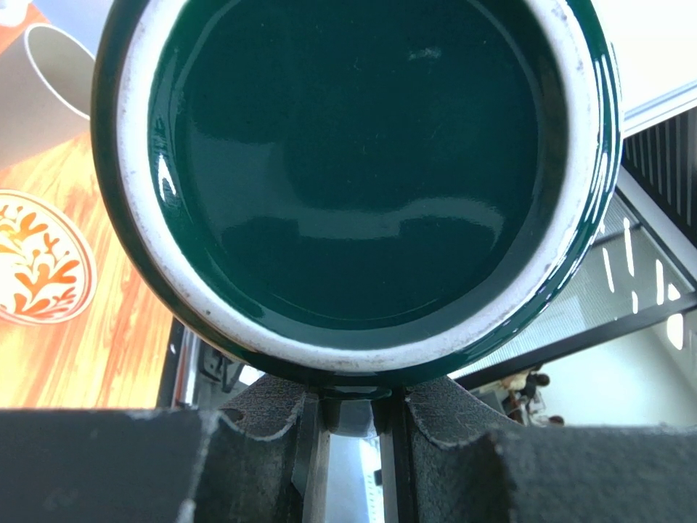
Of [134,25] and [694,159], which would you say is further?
[694,159]

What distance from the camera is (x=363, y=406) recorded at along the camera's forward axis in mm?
96

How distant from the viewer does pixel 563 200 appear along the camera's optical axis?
8.0cm

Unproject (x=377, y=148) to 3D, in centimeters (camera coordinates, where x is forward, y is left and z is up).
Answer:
(9.0, -0.5, 2.2)

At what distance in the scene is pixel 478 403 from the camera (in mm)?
78

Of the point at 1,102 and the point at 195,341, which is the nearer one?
the point at 1,102

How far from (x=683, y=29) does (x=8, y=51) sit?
2.969 ft

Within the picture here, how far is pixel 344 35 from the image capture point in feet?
0.278

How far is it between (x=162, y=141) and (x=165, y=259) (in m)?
0.021

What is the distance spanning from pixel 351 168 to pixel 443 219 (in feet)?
0.066

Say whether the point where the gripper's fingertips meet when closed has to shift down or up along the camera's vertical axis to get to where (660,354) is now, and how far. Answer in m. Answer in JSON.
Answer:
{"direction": "down", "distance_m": 0.733}

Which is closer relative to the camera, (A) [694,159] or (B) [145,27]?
(B) [145,27]

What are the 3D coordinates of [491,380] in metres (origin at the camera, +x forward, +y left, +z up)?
(4.285, -1.319, -1.091)

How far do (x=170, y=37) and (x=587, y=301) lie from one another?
4839 millimetres

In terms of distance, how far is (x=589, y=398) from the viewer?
378.1cm

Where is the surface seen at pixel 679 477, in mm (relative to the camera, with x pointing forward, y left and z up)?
(30, -22, -14)

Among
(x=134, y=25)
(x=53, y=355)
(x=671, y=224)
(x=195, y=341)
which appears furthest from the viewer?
(x=671, y=224)

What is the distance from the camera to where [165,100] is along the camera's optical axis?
83mm

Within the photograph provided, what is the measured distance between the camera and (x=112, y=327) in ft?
1.618

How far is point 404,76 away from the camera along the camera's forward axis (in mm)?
86

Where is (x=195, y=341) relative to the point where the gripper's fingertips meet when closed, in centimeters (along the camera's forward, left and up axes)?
(44.9, 19.6, -8.0)

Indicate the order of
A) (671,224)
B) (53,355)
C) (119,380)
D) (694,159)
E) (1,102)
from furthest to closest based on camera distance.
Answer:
1. (671,224)
2. (694,159)
3. (119,380)
4. (53,355)
5. (1,102)

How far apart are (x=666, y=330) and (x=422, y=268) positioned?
455.5 cm

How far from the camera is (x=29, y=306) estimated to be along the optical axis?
40.1cm

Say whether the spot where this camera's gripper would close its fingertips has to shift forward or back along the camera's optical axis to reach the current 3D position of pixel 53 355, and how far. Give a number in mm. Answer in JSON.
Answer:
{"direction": "forward", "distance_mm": 271}

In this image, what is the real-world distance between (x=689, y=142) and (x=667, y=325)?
1.470 meters

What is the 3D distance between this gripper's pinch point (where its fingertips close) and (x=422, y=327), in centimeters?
6.3
